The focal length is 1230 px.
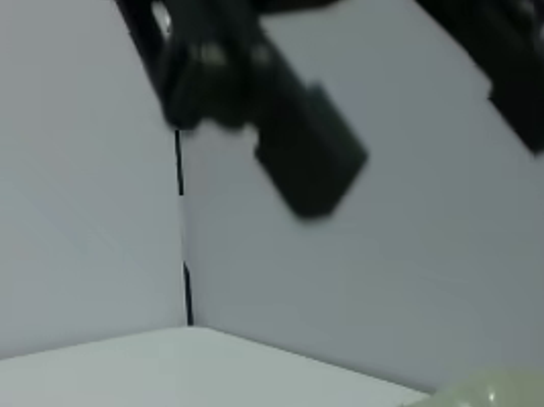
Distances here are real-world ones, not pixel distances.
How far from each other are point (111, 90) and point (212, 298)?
0.170 meters

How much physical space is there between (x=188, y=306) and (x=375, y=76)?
29.3cm

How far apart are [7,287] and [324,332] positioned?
0.763 feet

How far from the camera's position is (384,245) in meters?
0.742

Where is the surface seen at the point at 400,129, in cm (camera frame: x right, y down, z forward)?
(7.5, -4.3, 71.6)

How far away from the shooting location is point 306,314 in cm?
81.9

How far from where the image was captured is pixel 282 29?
2.625 ft

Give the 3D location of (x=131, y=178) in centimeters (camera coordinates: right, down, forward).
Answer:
(-10.4, -1.9, 91.3)

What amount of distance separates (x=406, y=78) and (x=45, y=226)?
310 mm

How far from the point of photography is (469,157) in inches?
26.44

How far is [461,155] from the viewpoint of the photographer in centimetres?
67.6

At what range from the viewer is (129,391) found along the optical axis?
76.7 cm

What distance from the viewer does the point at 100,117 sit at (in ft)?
2.943

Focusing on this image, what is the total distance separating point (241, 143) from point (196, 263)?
0.118 m

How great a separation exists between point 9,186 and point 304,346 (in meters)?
0.236

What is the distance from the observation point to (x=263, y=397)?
73.5 centimetres

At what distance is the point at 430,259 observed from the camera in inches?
27.88

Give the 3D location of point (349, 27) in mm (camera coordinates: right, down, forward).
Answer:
(47, -106, 744)
